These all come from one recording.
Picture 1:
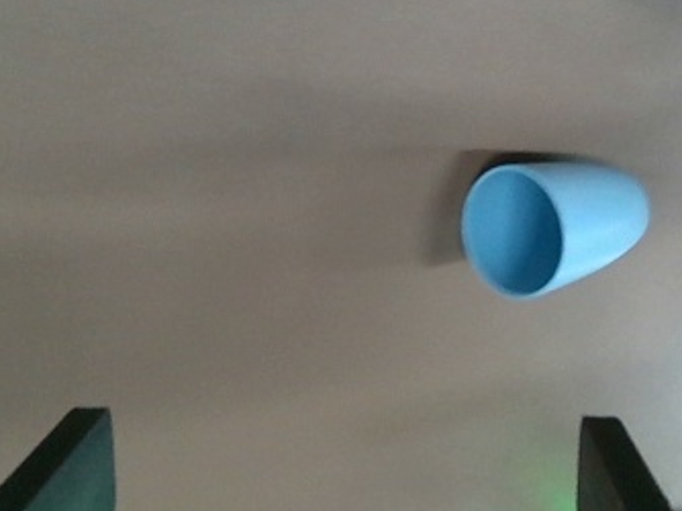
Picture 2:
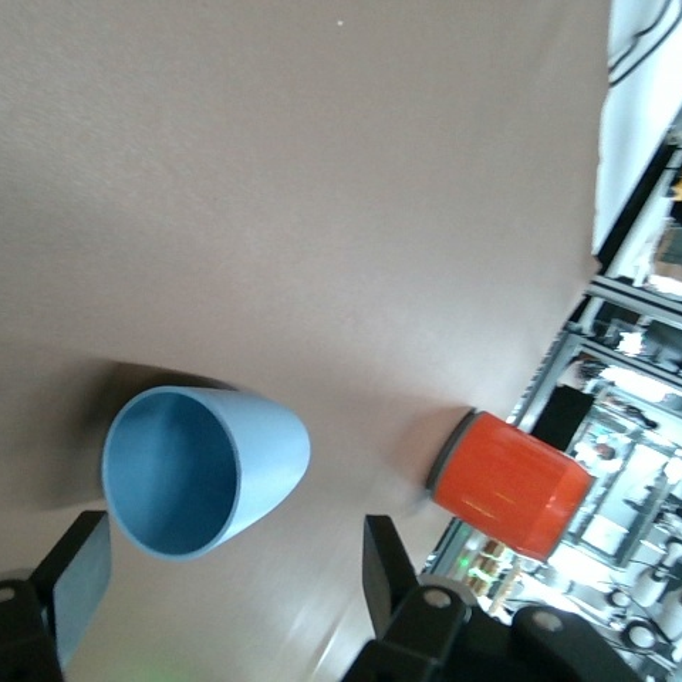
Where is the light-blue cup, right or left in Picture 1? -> Right.
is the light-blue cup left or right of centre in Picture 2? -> Left.
